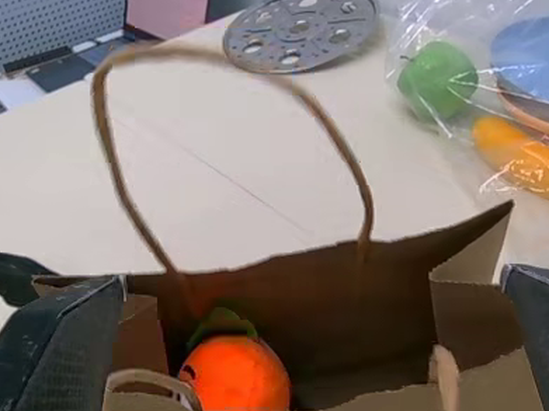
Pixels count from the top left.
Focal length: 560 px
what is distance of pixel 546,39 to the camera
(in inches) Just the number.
20.0

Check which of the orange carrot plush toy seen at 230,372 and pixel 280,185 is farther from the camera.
pixel 280,185

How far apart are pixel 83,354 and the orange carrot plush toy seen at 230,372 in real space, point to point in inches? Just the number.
6.9

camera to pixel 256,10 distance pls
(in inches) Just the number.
33.6

